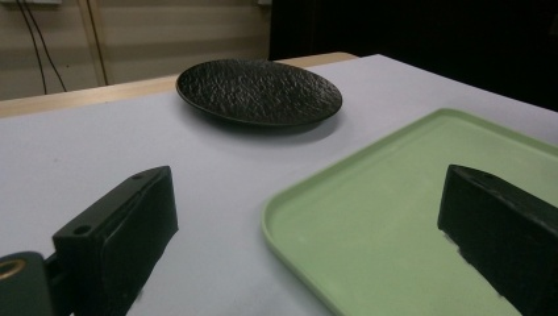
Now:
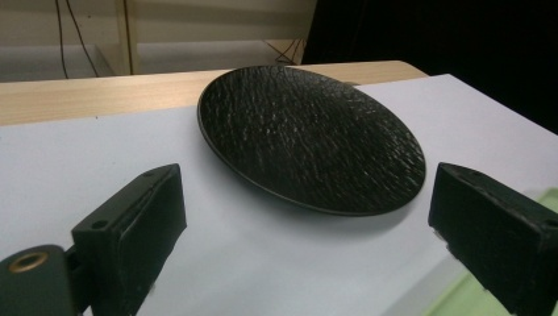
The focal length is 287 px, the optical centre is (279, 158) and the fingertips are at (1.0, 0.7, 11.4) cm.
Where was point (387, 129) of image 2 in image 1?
[317, 87]
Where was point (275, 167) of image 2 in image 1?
[234, 113]
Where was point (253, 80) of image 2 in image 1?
[214, 69]
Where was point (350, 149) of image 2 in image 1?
[290, 101]
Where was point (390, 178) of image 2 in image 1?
[316, 111]
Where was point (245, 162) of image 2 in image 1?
[213, 110]
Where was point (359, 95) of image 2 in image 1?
[296, 70]
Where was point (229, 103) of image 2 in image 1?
[198, 83]
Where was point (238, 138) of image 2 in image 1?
[207, 100]
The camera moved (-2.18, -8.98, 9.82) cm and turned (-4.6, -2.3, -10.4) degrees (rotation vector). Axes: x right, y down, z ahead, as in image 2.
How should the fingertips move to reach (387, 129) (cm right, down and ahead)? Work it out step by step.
Match in image 1: (317, 87)
Lens distortion: small
Corrected for the turn = (317, 87) rotated by (4.6, 2.3, 10.4) degrees = (344, 71)
Disparity in y = 71 - 129 = -58 px
Pixels from centre = 71 - 158 = -87 px
Depth = (focal length * move down - pixels from centre * move ahead) / disparity = (287 * (-8.98) - (-87) * 9.82) / (-58) = (-2577.26 - (-854.34)) / (-58) = -1722.92 / (-58) = 29.7 cm
Right of the camera = (x - centre x) * depth / focal length = (387 - 279) * 29.7 / 287 = 11.2 cm
Down from the camera = (y - centre y) * depth / focal length = (129 - 158) * 29.7 / 287 = -3.0 cm
From the fingertips = (right, down, depth) - fingertips = (11.2, -3.0, 29.7) - (1.0, 0.7, 11.4) = (10.2, -3.7, 18.3) cm
Between the fingers? no
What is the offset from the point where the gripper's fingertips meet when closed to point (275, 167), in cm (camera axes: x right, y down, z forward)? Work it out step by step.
Match in image 1: (234, 113)
Lens distortion: small
Corrected for the turn = (234, 113) rotated by (4.6, 2.3, 10.4) degrees = (256, 83)
Disparity in y = 83 - 167 = -84 px
Pixels from centre = 83 - 158 = -75 px
Depth = (focal length * move down - pixels from centre * move ahead) / disparity = (287 * (-8.98) - (-75) * 9.82) / (-84) = (-2577.26 - (-736.5)) / (-84) = -1840.76 / (-84) = 21.9 cm
Right of the camera = (x - centre x) * depth / focal length = (275 - 279) * 21.9 / 287 = -0.3 cm
Down from the camera = (y - centre y) * depth / focal length = (167 - 158) * 21.9 / 287 = 0.7 cm
From the fingertips = (right, down, depth) - fingertips = (-0.3, 0.7, 21.9) - (1.0, 0.7, 11.4) = (-1.3, 0.0, 10.5) cm
Between the fingers? no
